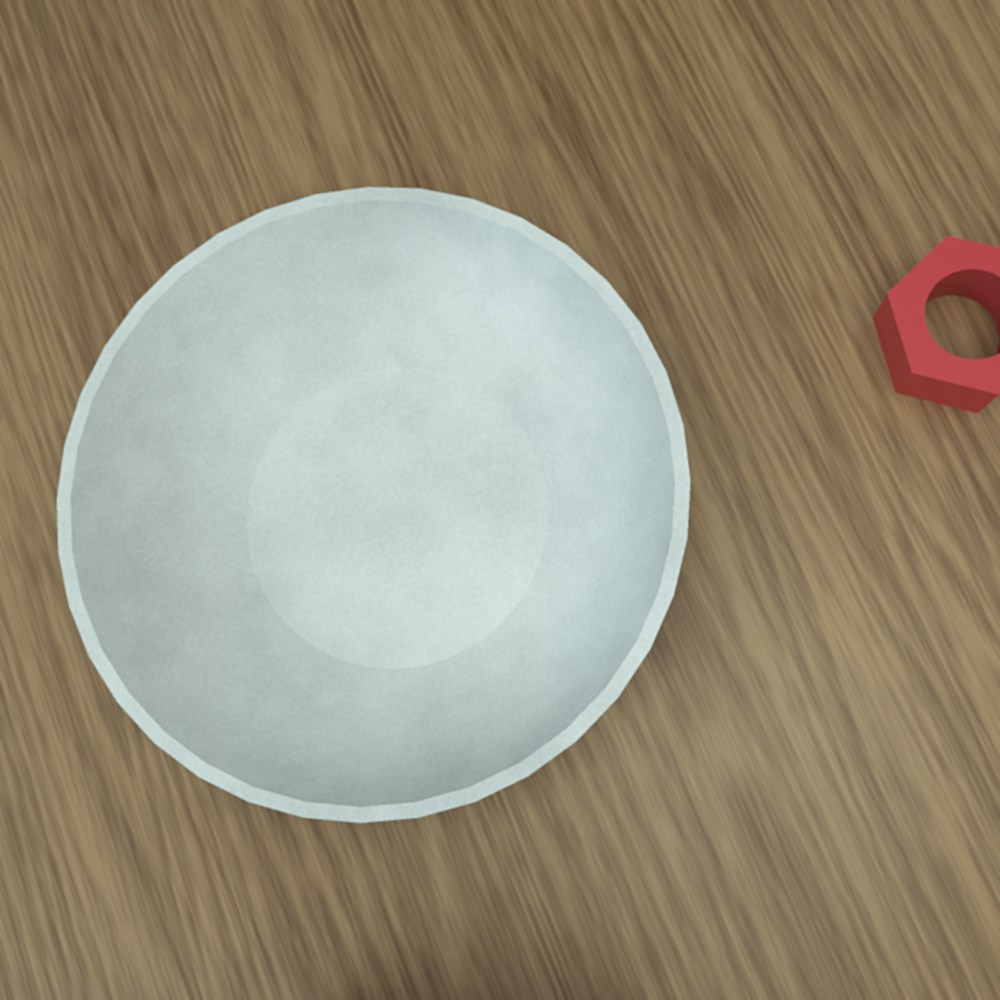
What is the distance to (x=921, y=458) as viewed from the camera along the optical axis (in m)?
0.270

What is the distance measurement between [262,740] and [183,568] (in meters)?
0.045

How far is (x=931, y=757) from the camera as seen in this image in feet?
0.850

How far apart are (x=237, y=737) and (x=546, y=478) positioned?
0.089 m

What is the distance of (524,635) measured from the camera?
0.265 meters

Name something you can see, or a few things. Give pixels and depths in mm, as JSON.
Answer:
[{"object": "nut", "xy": [913, 341], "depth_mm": 258}]

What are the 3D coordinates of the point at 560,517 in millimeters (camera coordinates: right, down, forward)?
(14, 4, 271)

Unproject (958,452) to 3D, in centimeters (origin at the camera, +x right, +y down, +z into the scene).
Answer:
(10.3, -1.1, 26.9)

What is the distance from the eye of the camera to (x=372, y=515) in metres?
0.278

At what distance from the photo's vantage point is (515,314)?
0.268 metres

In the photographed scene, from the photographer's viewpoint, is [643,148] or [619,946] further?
[643,148]

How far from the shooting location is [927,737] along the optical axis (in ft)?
0.853

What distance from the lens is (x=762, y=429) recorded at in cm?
27.5

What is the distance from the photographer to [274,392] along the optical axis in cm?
28.2

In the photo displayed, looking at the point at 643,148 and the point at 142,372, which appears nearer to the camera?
the point at 142,372

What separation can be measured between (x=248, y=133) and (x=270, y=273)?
5.6cm

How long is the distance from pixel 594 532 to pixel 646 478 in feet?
0.065
